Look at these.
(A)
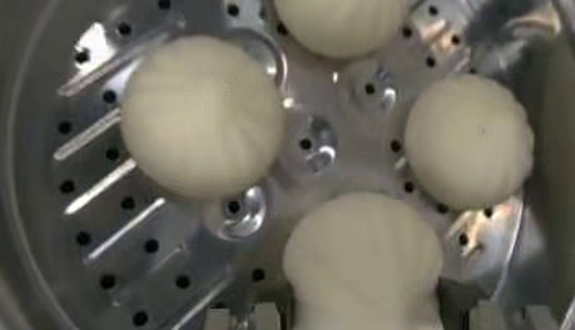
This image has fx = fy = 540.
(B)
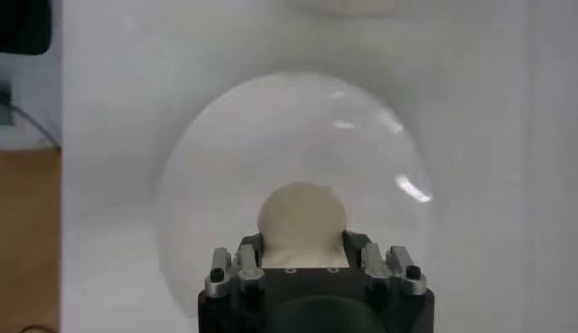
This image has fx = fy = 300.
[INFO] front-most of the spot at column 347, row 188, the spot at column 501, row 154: the spot at column 347, row 188
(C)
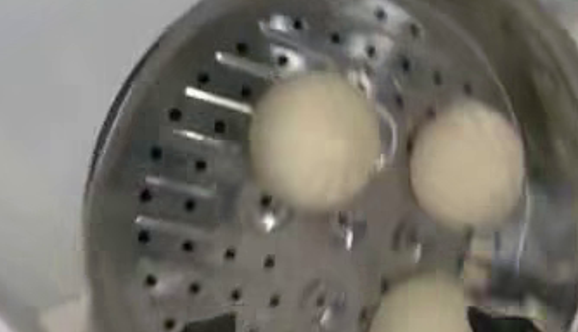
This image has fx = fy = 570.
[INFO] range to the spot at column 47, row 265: 44 cm
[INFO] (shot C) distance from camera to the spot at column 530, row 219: 38 cm
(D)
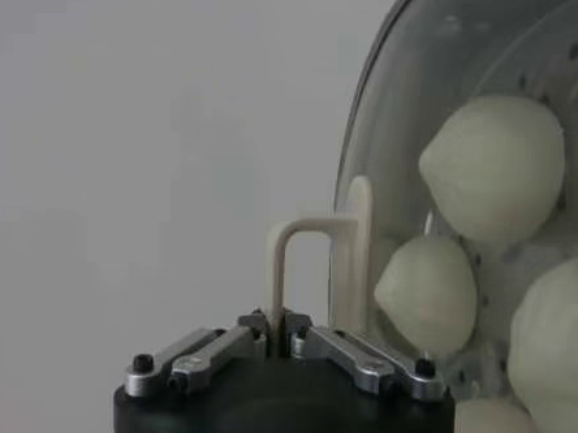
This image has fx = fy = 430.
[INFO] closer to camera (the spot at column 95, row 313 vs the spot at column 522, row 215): the spot at column 522, row 215
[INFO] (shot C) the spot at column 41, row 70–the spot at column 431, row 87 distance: 28 cm
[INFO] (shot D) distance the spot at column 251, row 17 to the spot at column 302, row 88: 10 cm
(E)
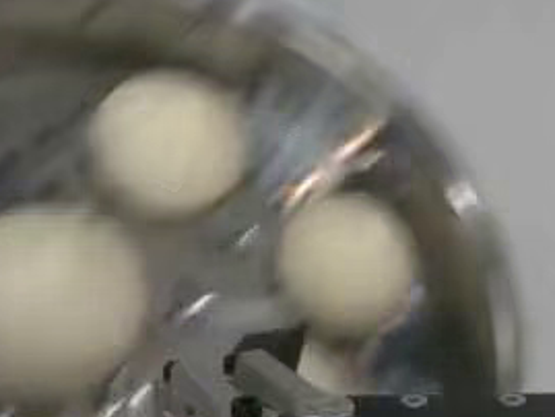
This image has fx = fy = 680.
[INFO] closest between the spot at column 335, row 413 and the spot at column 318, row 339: the spot at column 335, row 413
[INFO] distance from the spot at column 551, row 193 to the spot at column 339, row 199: 25 cm
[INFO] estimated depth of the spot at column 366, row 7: 73 cm
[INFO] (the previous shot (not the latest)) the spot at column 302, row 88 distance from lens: 49 cm
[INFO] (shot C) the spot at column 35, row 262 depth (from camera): 44 cm
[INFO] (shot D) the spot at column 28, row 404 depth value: 47 cm
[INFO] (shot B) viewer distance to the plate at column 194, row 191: 31 cm
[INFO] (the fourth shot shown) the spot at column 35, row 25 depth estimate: 45 cm
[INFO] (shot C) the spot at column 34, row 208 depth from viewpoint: 43 cm
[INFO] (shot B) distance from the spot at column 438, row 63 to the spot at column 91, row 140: 42 cm
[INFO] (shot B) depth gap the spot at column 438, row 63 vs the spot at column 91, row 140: 10 cm
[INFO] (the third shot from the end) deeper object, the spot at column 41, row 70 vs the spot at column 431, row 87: the spot at column 41, row 70
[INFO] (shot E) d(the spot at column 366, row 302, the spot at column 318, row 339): 3 cm
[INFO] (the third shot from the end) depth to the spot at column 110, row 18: 44 cm
